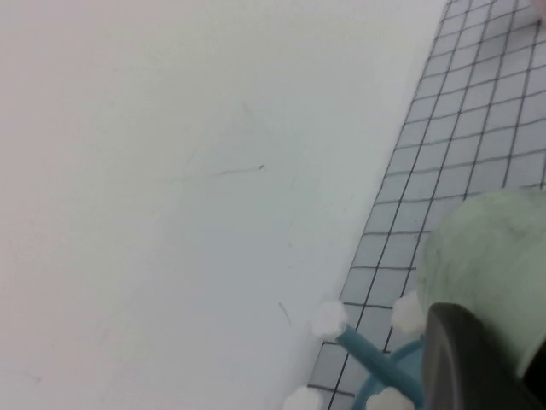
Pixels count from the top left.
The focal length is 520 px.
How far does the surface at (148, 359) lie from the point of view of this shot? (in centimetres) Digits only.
45.2
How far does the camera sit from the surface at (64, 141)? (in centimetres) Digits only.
42.0
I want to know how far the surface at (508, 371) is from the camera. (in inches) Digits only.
3.2
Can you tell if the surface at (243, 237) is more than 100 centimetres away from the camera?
nope
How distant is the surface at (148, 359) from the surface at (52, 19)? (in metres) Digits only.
0.293
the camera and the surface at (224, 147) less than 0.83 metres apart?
yep
